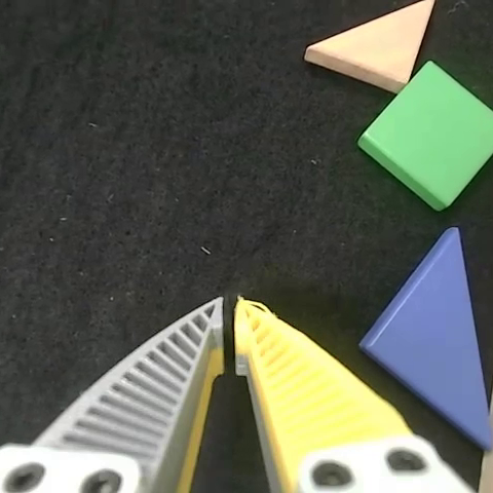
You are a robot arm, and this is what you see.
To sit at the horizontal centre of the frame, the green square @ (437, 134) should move left.
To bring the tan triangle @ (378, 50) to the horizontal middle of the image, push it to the left.
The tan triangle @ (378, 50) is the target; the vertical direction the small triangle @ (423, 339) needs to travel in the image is up.
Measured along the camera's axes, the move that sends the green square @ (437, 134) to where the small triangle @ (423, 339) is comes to 0.008m left, 0.061m down and 0.010m back.
